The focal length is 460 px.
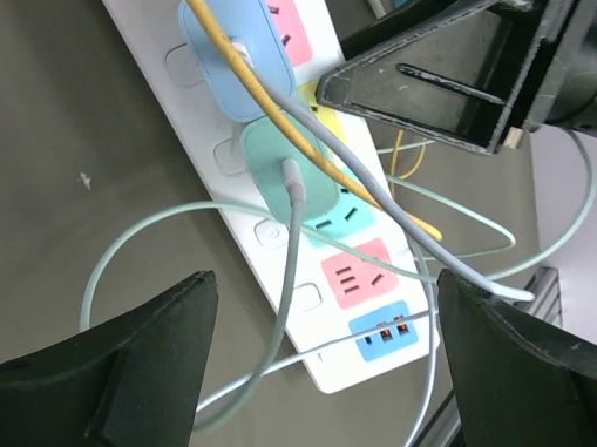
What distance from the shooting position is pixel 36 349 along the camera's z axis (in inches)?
7.16

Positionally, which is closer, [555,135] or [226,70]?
[226,70]

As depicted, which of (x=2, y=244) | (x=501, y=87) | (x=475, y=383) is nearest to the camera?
(x=475, y=383)

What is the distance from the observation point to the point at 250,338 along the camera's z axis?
25.7 centimetres

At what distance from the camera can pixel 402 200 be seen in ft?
1.169

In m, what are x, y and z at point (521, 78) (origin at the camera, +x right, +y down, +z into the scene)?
(0.094, -0.061, 0.186)

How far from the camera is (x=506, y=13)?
0.605 feet

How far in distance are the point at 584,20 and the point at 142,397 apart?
0.213m

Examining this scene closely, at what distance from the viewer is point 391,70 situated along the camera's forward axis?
0.619 feet

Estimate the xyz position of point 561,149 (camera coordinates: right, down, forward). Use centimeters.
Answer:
(34.5, -9.7, 58.0)

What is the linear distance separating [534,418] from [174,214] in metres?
0.173

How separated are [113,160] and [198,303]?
9.7 centimetres

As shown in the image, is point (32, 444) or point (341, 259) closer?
point (32, 444)

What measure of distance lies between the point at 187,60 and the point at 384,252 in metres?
0.127

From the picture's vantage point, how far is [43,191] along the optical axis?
7.10 inches

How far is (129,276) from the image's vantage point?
0.206 m

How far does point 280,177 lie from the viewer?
16.5 cm

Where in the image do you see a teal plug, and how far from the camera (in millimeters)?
[293,169], 160 millimeters

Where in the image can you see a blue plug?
(229,28)
